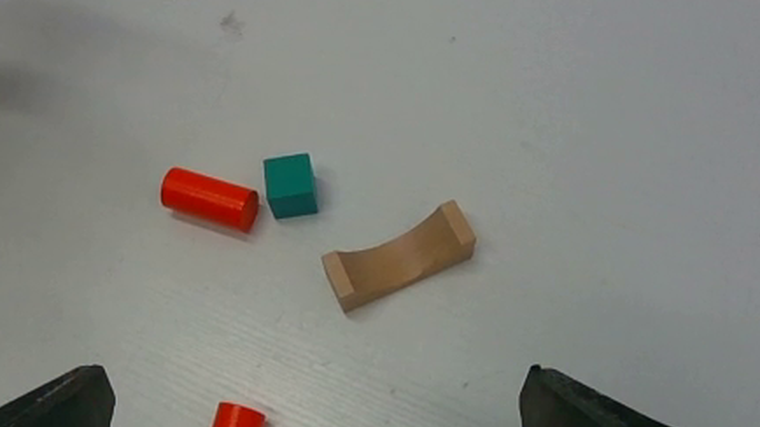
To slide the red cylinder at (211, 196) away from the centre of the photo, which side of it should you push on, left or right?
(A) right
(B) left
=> A
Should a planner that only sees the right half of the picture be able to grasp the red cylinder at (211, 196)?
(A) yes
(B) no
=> B
